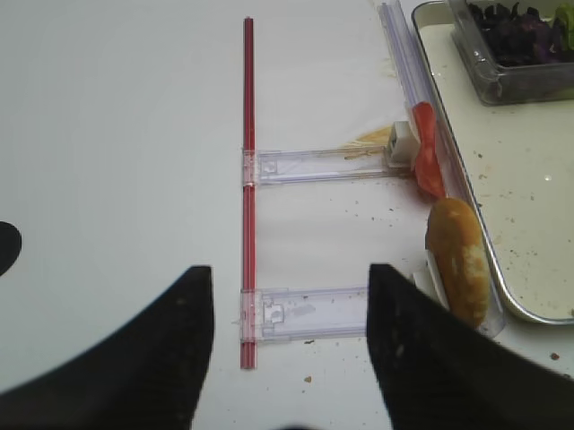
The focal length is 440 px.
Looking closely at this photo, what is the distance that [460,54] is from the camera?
479mm

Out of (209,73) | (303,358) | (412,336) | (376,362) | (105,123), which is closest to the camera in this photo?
(412,336)

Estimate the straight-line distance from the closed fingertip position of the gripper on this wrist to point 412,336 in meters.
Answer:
0.043

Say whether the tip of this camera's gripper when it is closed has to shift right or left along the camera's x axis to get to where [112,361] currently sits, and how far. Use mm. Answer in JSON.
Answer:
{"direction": "left", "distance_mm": 29}

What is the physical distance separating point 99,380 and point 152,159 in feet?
1.234

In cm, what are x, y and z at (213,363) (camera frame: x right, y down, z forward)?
(-5.4, 12.1, 31.7)

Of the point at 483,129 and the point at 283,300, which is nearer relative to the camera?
the point at 283,300

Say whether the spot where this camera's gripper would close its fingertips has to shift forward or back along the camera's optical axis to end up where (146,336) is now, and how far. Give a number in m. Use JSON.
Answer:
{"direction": "back", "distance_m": 0.040}

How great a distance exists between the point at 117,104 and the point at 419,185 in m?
0.318

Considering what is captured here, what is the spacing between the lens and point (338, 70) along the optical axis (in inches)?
18.86

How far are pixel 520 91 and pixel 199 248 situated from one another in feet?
1.105

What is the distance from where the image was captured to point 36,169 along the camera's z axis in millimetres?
421

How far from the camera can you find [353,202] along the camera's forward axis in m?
0.385

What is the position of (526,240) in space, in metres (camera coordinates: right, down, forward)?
(0.191, 0.037, 0.356)

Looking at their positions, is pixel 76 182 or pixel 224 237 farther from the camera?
pixel 76 182

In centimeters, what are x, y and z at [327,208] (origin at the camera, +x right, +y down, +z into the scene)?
(3.5, 1.2, 38.3)

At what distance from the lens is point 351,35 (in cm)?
51.0

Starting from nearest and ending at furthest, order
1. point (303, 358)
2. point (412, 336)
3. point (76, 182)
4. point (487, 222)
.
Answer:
point (412, 336) → point (303, 358) → point (487, 222) → point (76, 182)

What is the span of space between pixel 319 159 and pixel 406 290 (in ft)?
1.048

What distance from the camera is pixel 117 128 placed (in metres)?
0.446

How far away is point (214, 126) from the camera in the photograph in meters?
0.442

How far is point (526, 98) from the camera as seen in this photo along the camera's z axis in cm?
43.5

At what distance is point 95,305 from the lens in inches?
13.53

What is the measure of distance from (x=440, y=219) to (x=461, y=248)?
0.102 ft

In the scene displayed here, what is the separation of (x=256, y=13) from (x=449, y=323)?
1.719 ft

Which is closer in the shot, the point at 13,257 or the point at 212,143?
the point at 13,257

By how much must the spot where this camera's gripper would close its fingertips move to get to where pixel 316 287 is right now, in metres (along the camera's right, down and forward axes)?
(0.021, 0.045, 0.223)
